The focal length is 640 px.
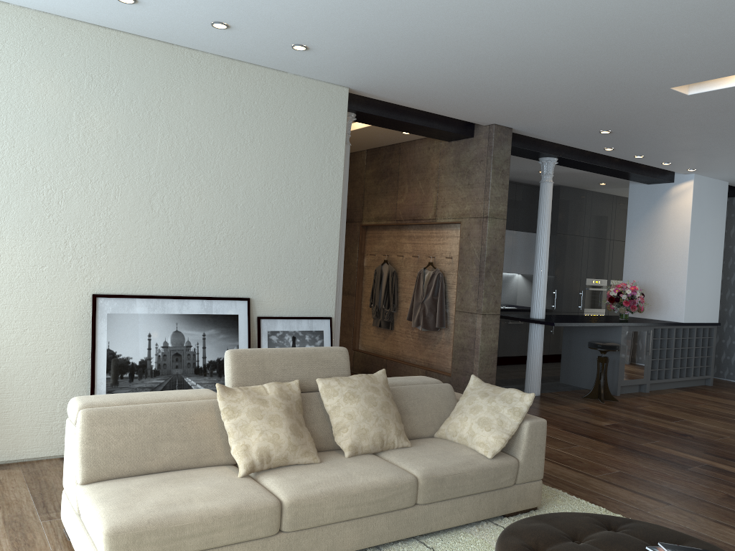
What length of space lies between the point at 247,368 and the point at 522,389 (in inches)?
212

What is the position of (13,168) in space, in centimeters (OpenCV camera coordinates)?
(-231, -70, 415)

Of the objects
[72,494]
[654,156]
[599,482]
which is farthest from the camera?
[654,156]

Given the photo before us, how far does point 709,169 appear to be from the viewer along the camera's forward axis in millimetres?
8382

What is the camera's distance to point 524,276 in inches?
440

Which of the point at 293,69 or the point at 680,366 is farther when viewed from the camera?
the point at 680,366

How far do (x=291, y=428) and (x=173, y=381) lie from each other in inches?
67.0

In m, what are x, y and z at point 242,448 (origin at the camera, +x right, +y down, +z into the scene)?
(-0.62, 0.86, 3.17)

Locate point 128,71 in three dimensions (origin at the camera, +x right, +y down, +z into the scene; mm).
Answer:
(-1700, -1450, 4521)

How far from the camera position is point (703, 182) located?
8890 mm

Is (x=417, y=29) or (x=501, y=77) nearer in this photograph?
(x=417, y=29)

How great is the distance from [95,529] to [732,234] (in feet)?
33.8

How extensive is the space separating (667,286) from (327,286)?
5.75 m

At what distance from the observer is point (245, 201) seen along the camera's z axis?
5.07 metres

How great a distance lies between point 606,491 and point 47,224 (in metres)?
4.24

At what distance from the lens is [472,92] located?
5478mm

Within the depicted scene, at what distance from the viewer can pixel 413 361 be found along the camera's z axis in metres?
7.66

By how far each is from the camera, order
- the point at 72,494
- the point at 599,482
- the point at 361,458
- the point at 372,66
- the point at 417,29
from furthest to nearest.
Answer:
the point at 372,66 → the point at 599,482 → the point at 417,29 → the point at 361,458 → the point at 72,494

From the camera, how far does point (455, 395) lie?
14.1ft

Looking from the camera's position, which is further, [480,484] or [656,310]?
[656,310]

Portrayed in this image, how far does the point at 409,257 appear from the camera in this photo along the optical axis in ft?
25.6

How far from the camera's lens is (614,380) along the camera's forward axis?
26.6 feet

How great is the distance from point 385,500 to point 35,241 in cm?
287
